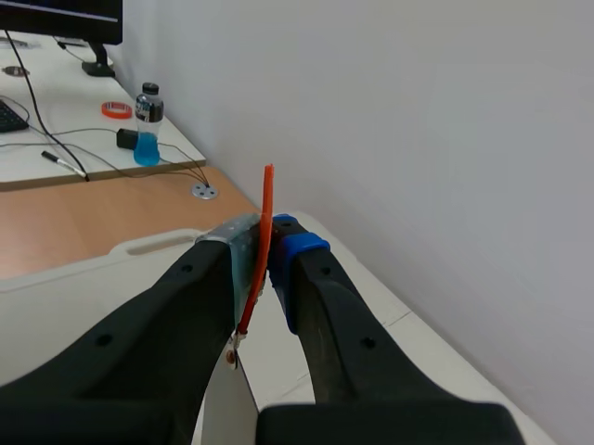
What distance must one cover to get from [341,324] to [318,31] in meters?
0.784

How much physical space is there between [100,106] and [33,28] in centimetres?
26.5

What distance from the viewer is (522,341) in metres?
0.589

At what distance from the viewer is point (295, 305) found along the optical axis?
0.345 feet

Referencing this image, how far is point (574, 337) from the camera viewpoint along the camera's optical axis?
0.533m

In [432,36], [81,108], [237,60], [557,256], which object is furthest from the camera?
[81,108]

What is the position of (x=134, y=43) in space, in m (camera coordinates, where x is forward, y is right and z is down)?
(1.347, -0.631, -0.666)

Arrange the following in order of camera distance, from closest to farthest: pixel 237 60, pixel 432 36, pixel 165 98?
1. pixel 432 36
2. pixel 237 60
3. pixel 165 98

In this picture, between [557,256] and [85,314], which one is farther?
[557,256]

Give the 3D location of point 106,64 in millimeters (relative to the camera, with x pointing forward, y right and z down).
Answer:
(1415, -774, -616)

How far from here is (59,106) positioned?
1119mm

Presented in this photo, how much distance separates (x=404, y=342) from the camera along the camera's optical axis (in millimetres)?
508

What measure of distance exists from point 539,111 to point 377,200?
31.5 centimetres

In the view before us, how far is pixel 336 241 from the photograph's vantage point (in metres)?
0.645

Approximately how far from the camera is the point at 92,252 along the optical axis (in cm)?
74.1

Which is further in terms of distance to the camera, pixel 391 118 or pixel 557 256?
pixel 391 118

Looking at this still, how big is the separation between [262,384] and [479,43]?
0.559m

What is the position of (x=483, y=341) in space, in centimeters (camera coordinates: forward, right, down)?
(63.7, 31.9, 21.5)

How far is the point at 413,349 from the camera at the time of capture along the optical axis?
503 mm

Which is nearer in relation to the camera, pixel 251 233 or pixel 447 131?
pixel 251 233

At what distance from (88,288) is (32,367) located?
0.333ft

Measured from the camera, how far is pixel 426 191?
65.2 centimetres

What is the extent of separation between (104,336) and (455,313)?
695 millimetres
